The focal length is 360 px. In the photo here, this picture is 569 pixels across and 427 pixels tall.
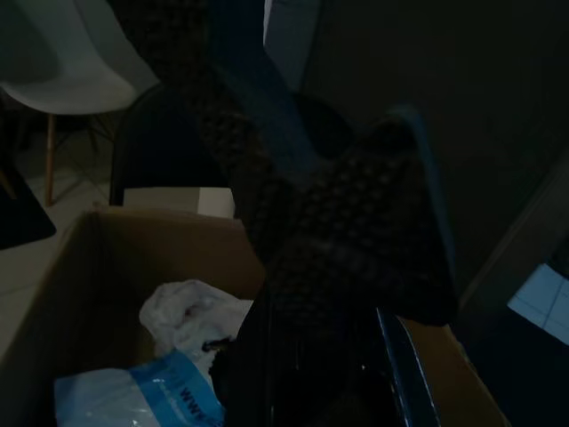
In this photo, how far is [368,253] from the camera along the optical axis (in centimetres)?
5.5

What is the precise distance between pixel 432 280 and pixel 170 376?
41.9 centimetres

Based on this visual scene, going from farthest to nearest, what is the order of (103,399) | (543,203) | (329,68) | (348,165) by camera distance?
(329,68)
(543,203)
(103,399)
(348,165)

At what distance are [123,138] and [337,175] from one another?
59.3 cm

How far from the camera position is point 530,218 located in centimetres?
57.0

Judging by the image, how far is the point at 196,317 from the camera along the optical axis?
0.498 meters

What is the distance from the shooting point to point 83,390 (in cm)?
37.7

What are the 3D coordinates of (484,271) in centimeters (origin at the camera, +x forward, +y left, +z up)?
(63.5, -34.5, -10.1)

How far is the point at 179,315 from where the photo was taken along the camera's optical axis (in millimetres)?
478

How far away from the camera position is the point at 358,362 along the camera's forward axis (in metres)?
0.066

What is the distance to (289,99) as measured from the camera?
64 millimetres

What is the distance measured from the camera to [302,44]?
795 millimetres

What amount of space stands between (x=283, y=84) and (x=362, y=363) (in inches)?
2.06

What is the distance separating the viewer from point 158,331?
45.2 centimetres

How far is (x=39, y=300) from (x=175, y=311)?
6.55 inches

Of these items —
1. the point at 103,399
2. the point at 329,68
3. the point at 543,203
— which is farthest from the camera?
the point at 329,68

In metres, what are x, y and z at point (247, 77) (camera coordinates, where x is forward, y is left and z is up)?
(0.056, 0.006, 0.021)

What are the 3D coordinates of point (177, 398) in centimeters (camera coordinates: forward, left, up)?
(38.5, 11.9, -19.8)

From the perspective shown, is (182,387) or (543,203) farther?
(543,203)

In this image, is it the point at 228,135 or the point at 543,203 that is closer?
the point at 228,135

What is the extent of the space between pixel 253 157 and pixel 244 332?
3.8 centimetres

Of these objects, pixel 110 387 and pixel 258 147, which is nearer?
pixel 258 147

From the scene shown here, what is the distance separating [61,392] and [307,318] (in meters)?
0.419
